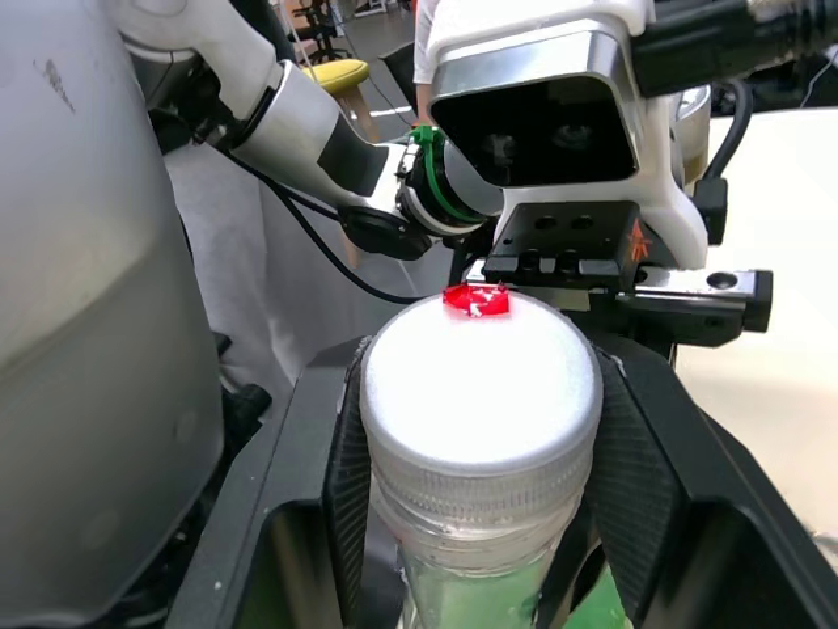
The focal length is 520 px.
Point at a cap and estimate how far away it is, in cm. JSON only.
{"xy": [478, 381], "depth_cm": 7.6}
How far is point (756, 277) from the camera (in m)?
0.115
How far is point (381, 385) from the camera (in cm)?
7.8
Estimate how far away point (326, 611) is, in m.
0.064
